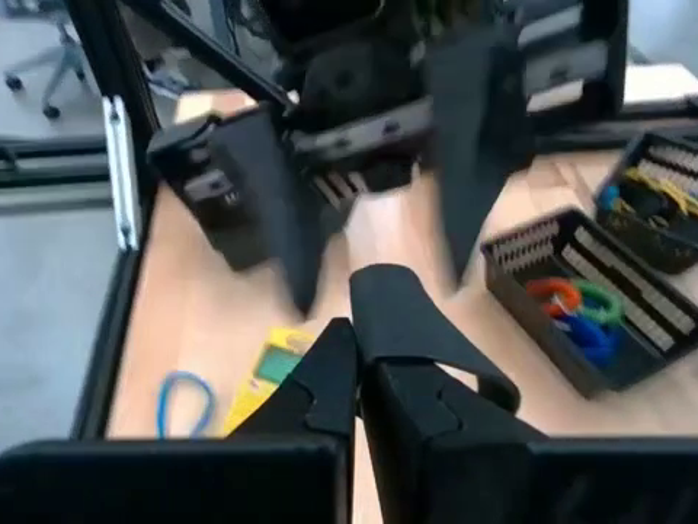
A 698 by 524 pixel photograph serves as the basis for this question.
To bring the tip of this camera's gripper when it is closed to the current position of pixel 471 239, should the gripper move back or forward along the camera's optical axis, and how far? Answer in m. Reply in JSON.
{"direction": "forward", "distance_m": 0.024}

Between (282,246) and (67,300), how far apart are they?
1.492 m

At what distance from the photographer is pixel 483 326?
0.427 metres

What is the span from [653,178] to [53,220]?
1754mm

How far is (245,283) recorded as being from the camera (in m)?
0.451

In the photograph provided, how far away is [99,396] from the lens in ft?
1.209

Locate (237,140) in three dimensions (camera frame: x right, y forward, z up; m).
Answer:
(-0.041, 0.172, 0.045)

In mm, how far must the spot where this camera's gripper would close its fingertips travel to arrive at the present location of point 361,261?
363

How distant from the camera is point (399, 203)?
1.737ft

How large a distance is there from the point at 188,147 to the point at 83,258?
59.60 inches

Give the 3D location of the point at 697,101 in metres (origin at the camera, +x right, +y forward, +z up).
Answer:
(0.441, 0.629, 0.204)

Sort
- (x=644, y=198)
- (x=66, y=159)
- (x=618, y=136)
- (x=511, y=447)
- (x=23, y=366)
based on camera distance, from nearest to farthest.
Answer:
(x=511, y=447) < (x=644, y=198) < (x=66, y=159) < (x=618, y=136) < (x=23, y=366)

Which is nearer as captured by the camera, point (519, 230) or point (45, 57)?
point (519, 230)

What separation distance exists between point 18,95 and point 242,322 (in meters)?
2.406

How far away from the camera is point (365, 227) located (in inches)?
19.80

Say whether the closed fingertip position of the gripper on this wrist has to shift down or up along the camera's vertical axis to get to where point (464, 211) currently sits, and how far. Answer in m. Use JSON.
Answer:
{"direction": "up", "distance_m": 0.032}

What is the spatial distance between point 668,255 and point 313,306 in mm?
431

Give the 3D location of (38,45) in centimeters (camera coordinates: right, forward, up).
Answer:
(-169.6, 243.5, 118.1)

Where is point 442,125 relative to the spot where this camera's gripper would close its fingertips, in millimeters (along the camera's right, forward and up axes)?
(27, 41, 61)

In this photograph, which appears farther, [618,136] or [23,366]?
[23,366]

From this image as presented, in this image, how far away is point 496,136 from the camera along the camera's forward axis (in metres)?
0.166

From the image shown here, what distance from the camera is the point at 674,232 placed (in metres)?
0.475

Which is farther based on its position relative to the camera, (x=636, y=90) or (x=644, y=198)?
(x=636, y=90)

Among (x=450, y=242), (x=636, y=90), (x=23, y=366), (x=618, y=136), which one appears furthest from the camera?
(x=23, y=366)

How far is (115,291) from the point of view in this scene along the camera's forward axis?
17.21 inches

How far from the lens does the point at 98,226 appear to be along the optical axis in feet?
5.208

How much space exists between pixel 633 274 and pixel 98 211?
1.685 metres
